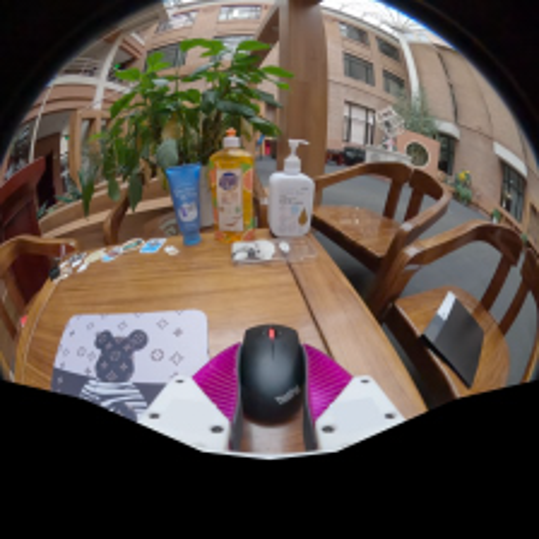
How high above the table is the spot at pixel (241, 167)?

Its height is 151 millimeters.

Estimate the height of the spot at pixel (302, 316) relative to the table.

Its height is 0 millimeters.

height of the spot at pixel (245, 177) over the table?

It's 131 millimeters up.

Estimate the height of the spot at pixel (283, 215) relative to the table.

It's 51 millimeters up.

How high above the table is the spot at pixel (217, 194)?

It's 101 millimeters up.

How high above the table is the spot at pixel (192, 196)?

Its height is 99 millimeters.

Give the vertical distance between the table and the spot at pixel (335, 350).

Its height is 0 millimeters.

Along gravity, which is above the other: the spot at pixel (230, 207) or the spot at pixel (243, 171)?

The spot at pixel (243, 171) is higher.

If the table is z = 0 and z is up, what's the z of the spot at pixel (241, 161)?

Its height is 163 millimeters.

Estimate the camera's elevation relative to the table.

It's 200 millimeters up.

